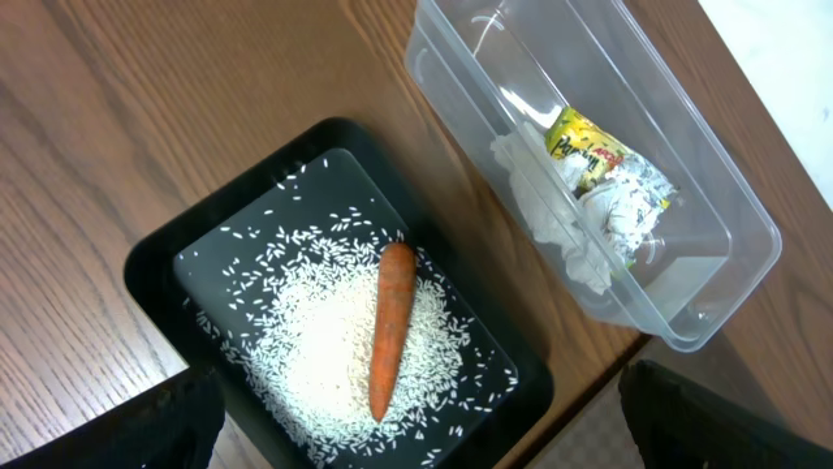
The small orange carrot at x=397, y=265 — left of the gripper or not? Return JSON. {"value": true}
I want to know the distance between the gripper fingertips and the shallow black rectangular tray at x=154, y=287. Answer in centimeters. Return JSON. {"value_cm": 26.3}
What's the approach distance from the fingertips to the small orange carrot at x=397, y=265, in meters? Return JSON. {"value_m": 0.199}
